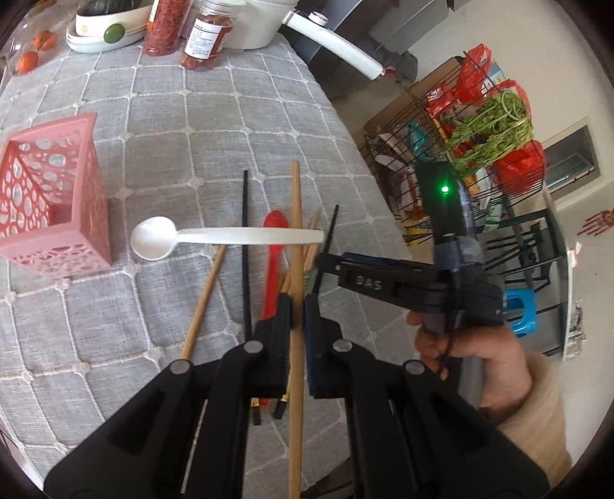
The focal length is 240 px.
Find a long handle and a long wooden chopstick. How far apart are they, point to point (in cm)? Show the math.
Long handle: pixel (267, 236), depth ≈ 13.5 cm
Long wooden chopstick: pixel (297, 340), depth ≈ 11.6 cm
Difference across the image ≈ 5.7 cm
Depth difference = 13.5 - 11.6 = 1.9 cm
Distance = √(difference across the image² + depth difference²) = √(5.7² + 1.9²) = 6.0 cm
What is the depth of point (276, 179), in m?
0.26
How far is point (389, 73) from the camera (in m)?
1.83
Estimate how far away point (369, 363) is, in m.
0.07
